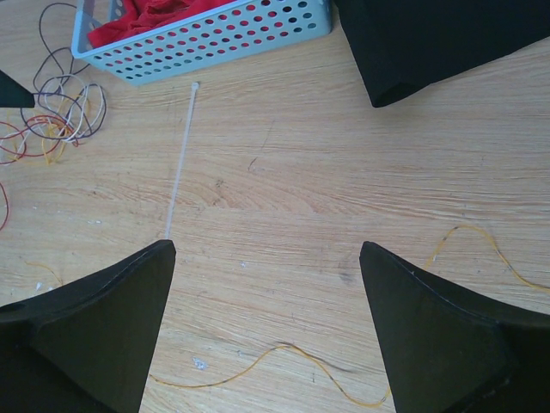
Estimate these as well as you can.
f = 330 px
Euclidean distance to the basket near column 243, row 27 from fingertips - 10.5 inches
